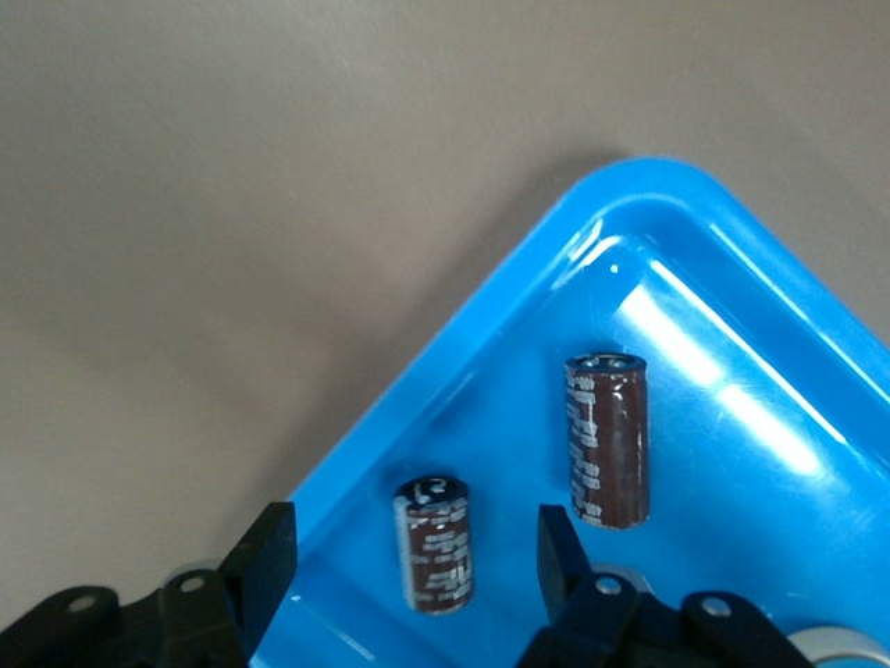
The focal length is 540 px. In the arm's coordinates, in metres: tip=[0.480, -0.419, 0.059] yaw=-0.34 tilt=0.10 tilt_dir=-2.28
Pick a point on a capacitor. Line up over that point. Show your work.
Capacitor: pixel (435, 543)
Spot straight below the gripper: (427, 478)
Error right in the image ≈ 0.004 m
Error up in the image ≈ -0.019 m
Image right, in the arm's axes = (cos(yaw), sin(yaw)) = (cos(-0.34), sin(-0.34)) = (0.943, -0.333)
Image up, in the arm's axes = (-sin(yaw), cos(yaw)) = (0.333, 0.943)
Move = error right × image right + error up × image up = 0.004 × (0.943, -0.333) + (-0.019) × (0.333, 0.943) = (-0.003, -0.019) m
Target = tip + move = (0.480, -0.419) + (-0.003, -0.019) = (0.477, -0.438) m
Length of the move = √((-0.003)² + (-0.019)²) = 0.019 m
Lined up before the move (within 0.02 m)? 0.019 < 0.02, so yes
